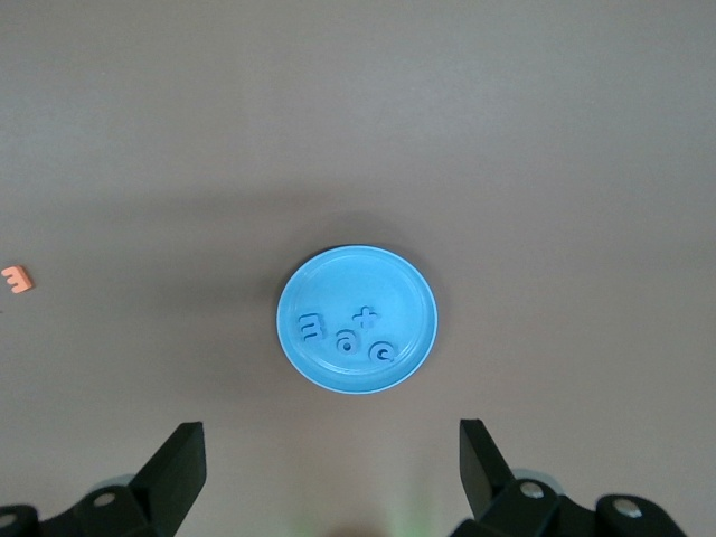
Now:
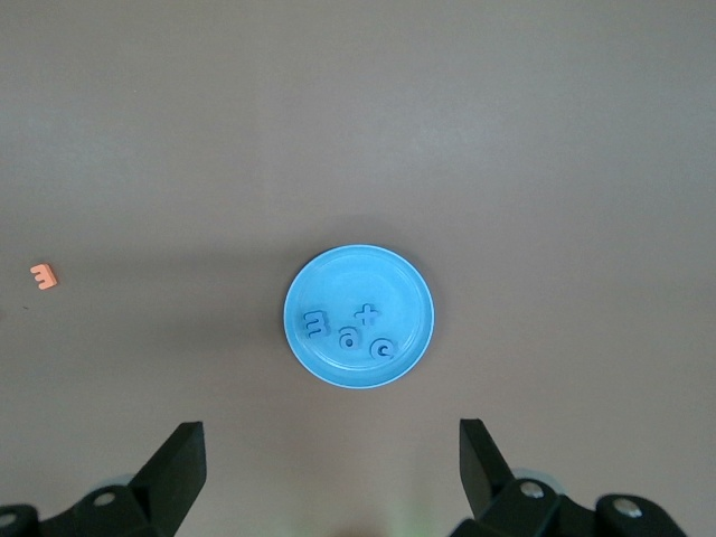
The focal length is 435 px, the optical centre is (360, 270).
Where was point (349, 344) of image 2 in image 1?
[347, 347]
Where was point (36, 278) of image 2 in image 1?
[8, 281]
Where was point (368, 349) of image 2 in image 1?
[367, 353]
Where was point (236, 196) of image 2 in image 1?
[222, 192]
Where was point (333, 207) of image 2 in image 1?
[329, 203]
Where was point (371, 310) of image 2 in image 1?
[371, 313]
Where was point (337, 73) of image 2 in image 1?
[331, 53]
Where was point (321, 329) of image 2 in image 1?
[317, 333]
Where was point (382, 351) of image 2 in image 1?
[381, 355]
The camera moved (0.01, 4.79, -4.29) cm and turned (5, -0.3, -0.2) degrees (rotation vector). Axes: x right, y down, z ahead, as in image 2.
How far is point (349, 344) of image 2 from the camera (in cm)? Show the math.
In image 1: (347, 347)
Lens distortion: small
With the camera's turn undone = (347, 347) rotated by (-5, 0.3, 0.2) degrees = (349, 387)
Parallax in y = 387 - 344 = 43 px
Pixels from centre = 387 - 270 = 117 px
Depth = (focal length * move down - pixels from centre * move ahead) / parallax = (435 * 4.79 - 117 * (-4.29)) / 43 = (2083.65 - (-501.93)) / 43 = 2585.58 / 43 = 60.1 cm
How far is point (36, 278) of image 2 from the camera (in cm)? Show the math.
In image 1: (8, 281)
Lens distortion: small
With the camera's turn undone = (8, 281) rotated by (-5, 0.3, 0.2) degrees = (10, 318)
Parallax in y = 318 - 278 = 40 px
Pixels from centre = 318 - 270 = 48 px
Depth = (focal length * move down - pixels from centre * move ahead) / parallax = (435 * 4.79 - 48 * (-4.29)) / 40 = (2083.65 - (-205.92)) / 40 = 2289.57 / 40 = 57.2 cm
